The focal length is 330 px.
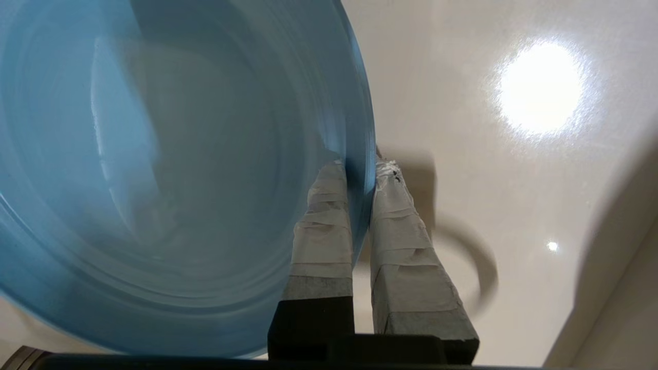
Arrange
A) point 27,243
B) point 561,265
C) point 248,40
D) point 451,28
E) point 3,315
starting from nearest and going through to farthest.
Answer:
point 451,28
point 561,265
point 248,40
point 27,243
point 3,315

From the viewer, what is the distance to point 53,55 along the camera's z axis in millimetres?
168

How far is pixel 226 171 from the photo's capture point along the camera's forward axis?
190 millimetres

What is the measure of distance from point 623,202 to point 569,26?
63 millimetres

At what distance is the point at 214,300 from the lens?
0.632 ft

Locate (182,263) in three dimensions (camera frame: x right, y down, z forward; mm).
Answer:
(-92, 48, 202)

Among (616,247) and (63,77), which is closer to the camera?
(616,247)

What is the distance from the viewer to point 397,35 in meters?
0.11

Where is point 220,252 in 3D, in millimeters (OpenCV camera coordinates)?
(-67, 40, 200)

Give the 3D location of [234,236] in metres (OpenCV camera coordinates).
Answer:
(-0.058, 0.030, 0.199)

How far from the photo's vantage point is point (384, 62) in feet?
0.37

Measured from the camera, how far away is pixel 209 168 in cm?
19.1

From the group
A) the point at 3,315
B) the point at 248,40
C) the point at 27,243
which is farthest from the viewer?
the point at 3,315

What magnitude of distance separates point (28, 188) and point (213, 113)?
0.11 m

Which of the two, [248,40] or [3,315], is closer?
[248,40]

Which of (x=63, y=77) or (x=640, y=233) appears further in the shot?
(x=63, y=77)

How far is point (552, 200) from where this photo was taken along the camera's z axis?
11.9 cm

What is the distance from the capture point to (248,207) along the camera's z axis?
0.19 meters

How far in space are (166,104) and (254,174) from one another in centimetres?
6.2

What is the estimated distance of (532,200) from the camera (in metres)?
0.12

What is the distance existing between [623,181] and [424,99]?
7.4 cm

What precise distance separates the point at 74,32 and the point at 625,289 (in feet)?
0.89

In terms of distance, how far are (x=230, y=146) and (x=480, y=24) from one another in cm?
13.4
